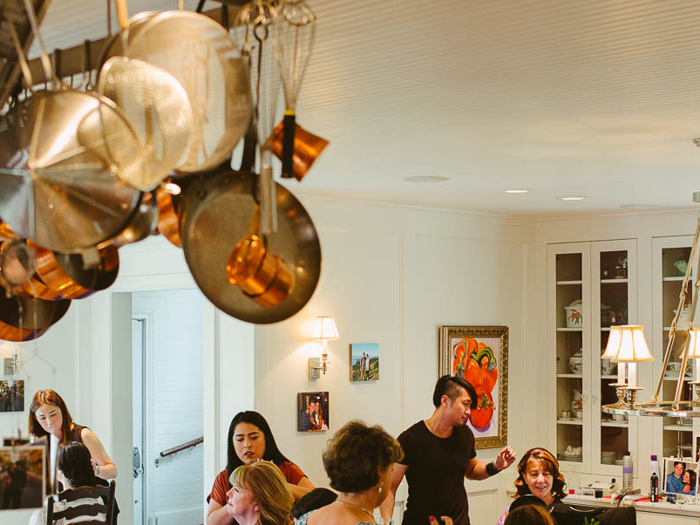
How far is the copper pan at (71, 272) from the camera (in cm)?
220.7
